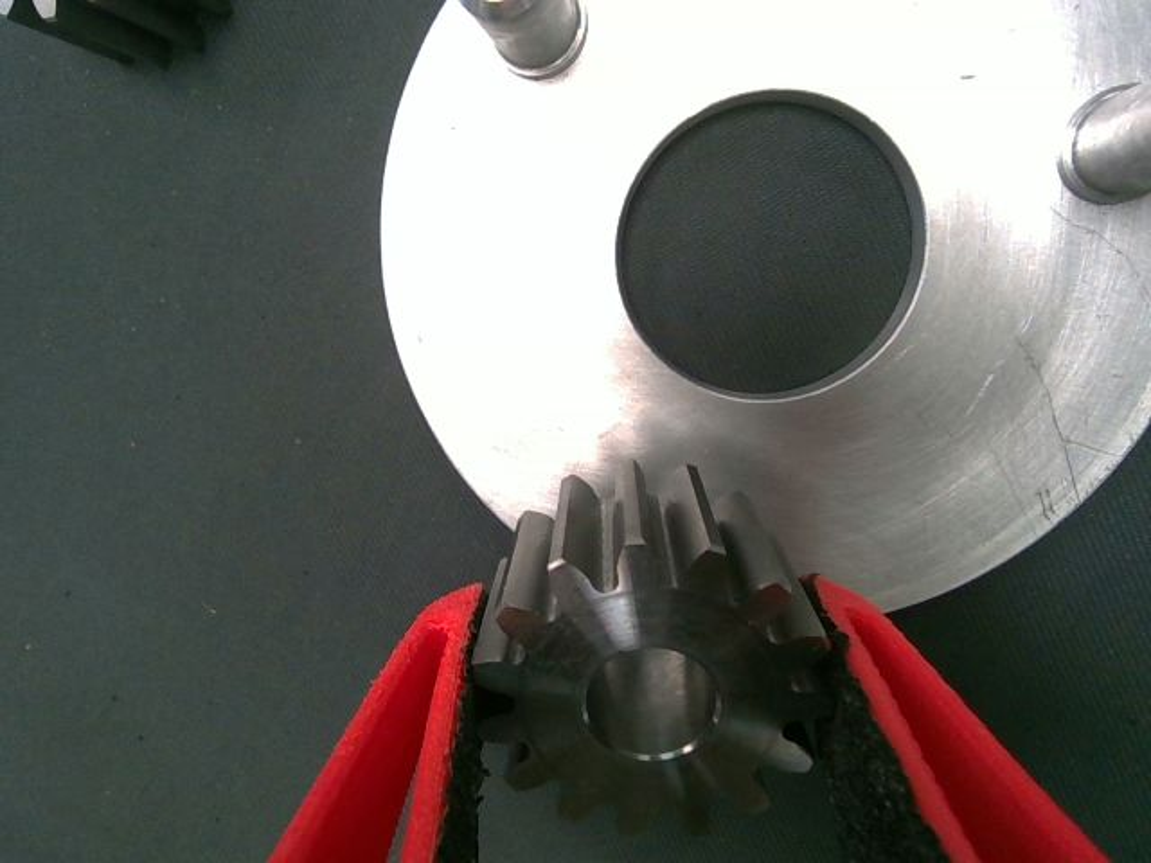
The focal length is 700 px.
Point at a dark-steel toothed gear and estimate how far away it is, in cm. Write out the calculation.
Position in the image: (650, 642)
Edges: (477, 643), (822, 654)
Apparent size = sqrt((822 - 477)^2 + (654 - 643)^2) = 345 px
Actual size ≈ 4.0 cm
Depth = focal length * actual size / apparent size = 700 * 4.0 / 345 = 8.1 cm
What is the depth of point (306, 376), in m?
0.138
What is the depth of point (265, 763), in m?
0.157
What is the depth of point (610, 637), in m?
0.078
